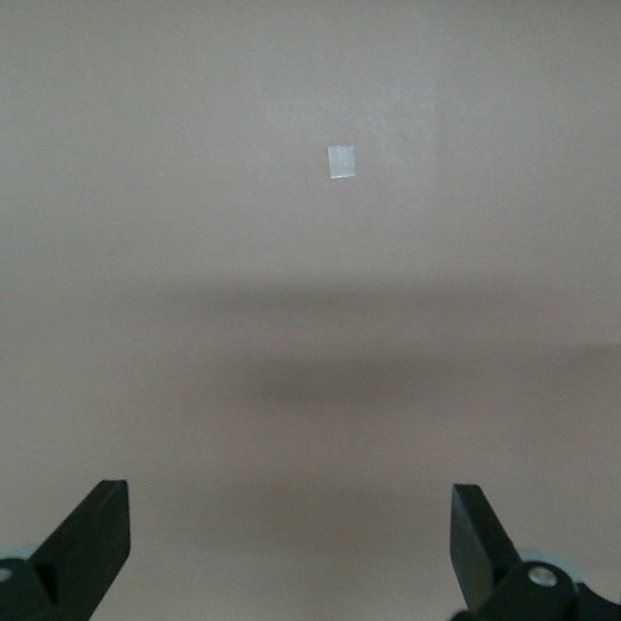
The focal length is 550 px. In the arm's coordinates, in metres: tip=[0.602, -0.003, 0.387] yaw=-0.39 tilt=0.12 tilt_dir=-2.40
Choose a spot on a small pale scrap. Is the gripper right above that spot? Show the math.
Small pale scrap: pixel (342, 166)
Spot straight below the gripper: (336, 273)
Error right in the image: about 0.007 m
Error up in the image: about 0.106 m
Image right, in the arm's axes = (cos(yaw), sin(yaw)) = (cos(-0.39), sin(-0.39)) = (0.925, -0.380)
Image up, in the arm's axes = (-sin(yaw), cos(yaw)) = (0.380, 0.925)
Move = error right * image right + error up * image up = 0.007 * (0.925, -0.380) + 0.106 * (0.380, 0.925) = (0.047, 0.095) m
Goal = tip + move = (0.602, -0.003) + (0.047, 0.095) = (0.649, 0.092) m
Distance to move = sqrt(0.047^2 + 0.095^2) = 0.106 m
Lined up (within 0.02 m)? 0.106 >= 0.02, so no
